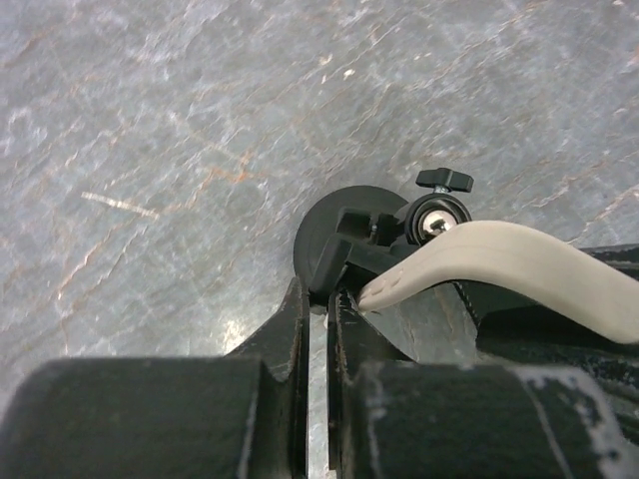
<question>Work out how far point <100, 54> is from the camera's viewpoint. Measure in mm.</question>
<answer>Point <100, 54> lies at roughly 350 mm from the camera.</answer>
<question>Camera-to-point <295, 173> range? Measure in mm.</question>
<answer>The camera is separated from point <295, 173> by 338 mm.</answer>
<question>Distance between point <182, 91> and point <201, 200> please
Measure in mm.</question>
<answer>The actual distance between point <182, 91> and point <201, 200> is close to 102 mm.</answer>
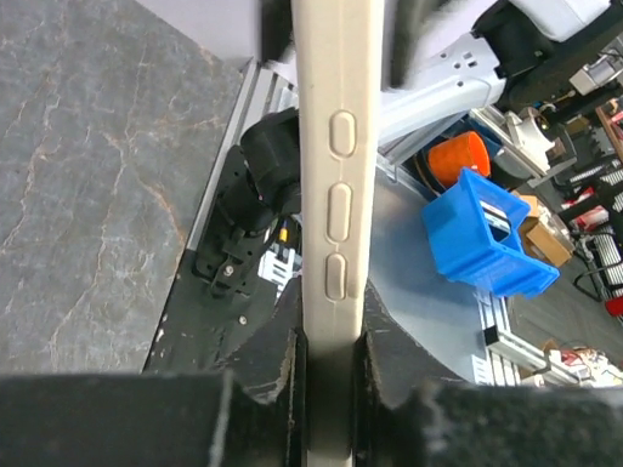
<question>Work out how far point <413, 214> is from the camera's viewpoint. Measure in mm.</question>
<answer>Point <413, 214> lies at roughly 812 mm from the camera.</answer>
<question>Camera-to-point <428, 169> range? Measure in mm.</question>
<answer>The camera is separated from point <428, 169> by 856 mm.</answer>
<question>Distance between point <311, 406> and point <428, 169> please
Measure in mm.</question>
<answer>The actual distance between point <311, 406> and point <428, 169> is close to 797 mm.</answer>
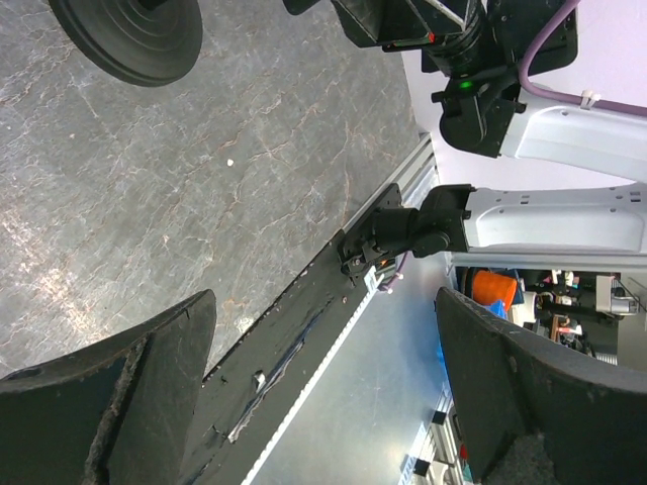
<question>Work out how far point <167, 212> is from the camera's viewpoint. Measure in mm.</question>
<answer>Point <167, 212> lies at roughly 318 mm from the camera.</answer>
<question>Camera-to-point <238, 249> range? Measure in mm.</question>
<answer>The camera is separated from point <238, 249> by 381 mm.</answer>
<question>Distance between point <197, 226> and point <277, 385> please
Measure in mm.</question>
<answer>The actual distance between point <197, 226> and point <277, 385> is close to 195 mm.</answer>
